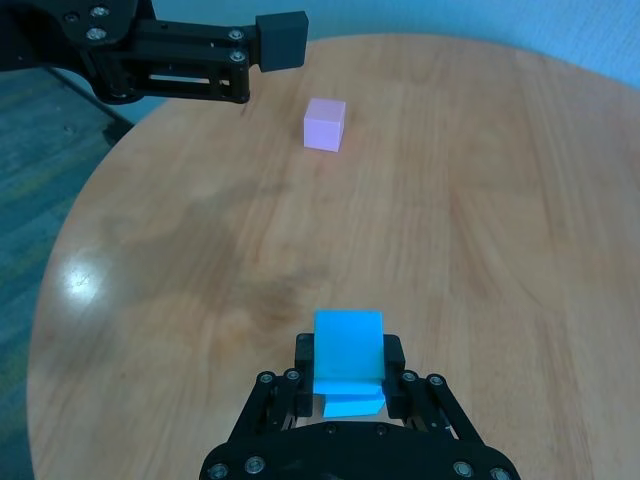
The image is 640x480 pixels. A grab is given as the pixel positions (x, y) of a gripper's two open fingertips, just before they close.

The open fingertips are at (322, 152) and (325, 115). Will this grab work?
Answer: Yes

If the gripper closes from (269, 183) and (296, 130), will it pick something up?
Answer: No

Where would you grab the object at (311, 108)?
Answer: [[294, 128], [354, 138]]

